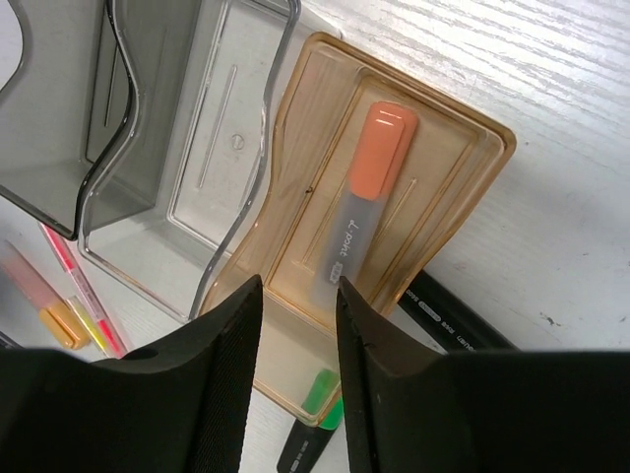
How far does the camera sit from the spot at pixel <16, 273>? Give it in millimetres. Reply in plain English.
In camera coordinates, the spot at pixel <16, 273> has a depth of 353 millimeters.
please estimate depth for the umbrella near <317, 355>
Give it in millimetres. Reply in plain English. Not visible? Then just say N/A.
N/A
Please report the distance between the lens and the spot at pixel <199, 122>. Give it in millimetres. Reply in plain English.
The camera is separated from the spot at pixel <199, 122> by 233 millimeters.
Point to an orange-capped highlighter. Not visible? Then just say N/A.
<370, 187>
